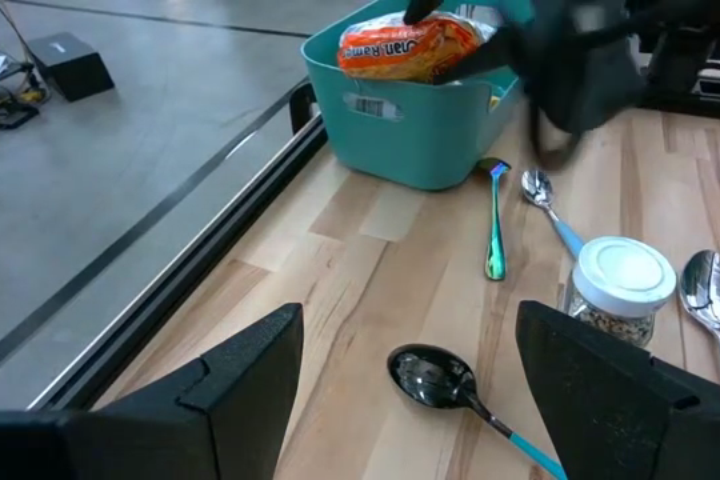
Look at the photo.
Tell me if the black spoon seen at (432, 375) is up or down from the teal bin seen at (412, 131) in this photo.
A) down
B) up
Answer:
A
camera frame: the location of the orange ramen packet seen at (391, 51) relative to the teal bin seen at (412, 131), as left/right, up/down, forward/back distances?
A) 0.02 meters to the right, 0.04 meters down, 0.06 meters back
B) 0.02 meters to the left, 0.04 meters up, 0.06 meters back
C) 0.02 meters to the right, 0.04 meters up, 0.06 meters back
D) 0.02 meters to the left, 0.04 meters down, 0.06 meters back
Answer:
B
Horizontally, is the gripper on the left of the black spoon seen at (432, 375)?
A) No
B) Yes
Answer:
B
